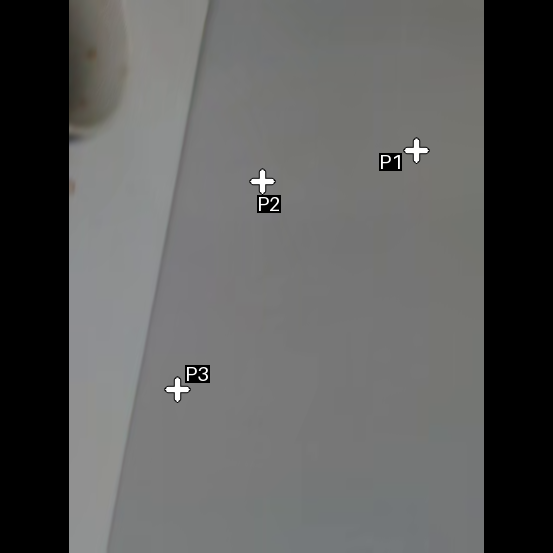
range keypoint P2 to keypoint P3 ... 16.1 centimetres
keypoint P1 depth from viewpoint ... 36.3 centimetres
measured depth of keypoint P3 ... 35.0 centimetres
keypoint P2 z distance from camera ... 38.8 centimetres
